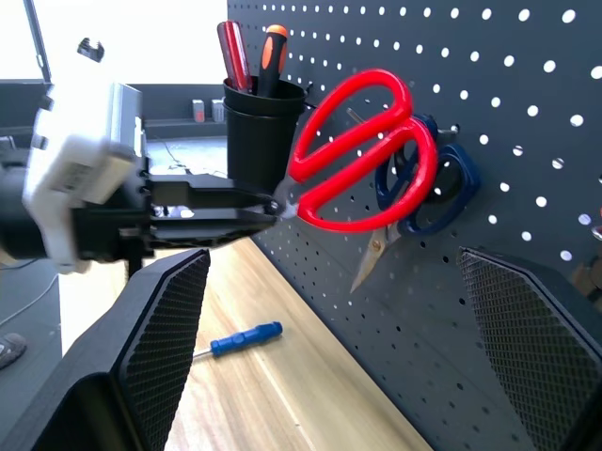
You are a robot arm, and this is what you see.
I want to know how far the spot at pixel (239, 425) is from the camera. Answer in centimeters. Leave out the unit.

34.8

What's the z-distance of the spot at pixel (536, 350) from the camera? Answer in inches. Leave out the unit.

2.8

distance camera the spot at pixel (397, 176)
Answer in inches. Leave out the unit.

10.9

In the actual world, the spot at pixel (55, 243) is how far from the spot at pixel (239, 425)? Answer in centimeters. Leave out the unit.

26.2

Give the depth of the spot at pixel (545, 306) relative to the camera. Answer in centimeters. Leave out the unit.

7.0

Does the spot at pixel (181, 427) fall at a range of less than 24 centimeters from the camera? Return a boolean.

false

